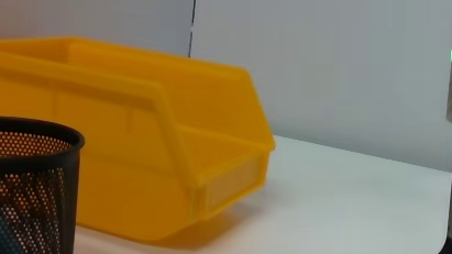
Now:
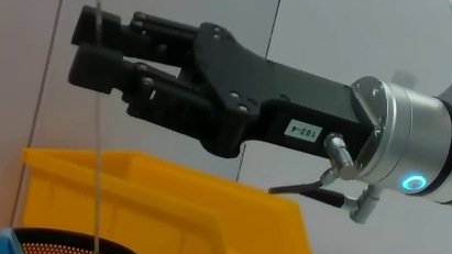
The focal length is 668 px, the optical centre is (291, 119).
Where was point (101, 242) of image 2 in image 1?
[39, 123]
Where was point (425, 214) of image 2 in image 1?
[378, 73]
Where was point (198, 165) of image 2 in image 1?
[144, 47]
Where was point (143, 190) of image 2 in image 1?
[81, 71]
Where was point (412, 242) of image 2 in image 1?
[368, 101]
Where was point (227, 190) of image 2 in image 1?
[172, 66]
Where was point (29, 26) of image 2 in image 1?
out of view
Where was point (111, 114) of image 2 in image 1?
out of view
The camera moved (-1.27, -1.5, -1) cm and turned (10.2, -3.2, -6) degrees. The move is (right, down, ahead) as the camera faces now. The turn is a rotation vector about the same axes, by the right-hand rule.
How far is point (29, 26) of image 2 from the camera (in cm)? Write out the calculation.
Match in image 1: out of view, so can't triangulate
Depth ≈ 53.1 cm
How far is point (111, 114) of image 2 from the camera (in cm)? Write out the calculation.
Match in image 1: out of view, so can't triangulate
Depth ≈ 64.7 cm
